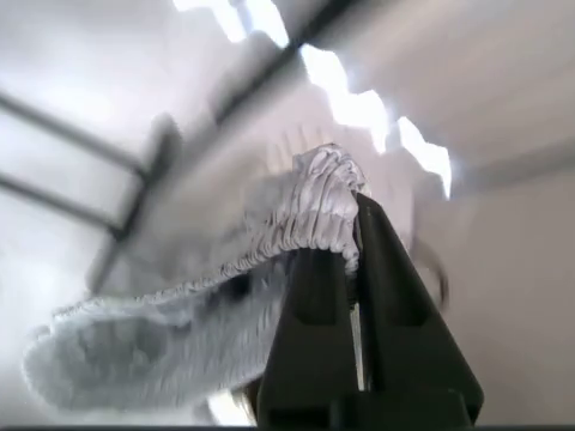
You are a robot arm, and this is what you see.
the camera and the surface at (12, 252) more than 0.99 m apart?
No
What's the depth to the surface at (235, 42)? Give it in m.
Approx. 1.09 m
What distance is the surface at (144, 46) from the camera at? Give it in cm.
Approx. 94 cm
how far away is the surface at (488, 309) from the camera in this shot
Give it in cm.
Approx. 106 cm
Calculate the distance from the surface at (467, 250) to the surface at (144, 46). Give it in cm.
Approx. 107 cm
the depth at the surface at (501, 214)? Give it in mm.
Approx. 1148 mm
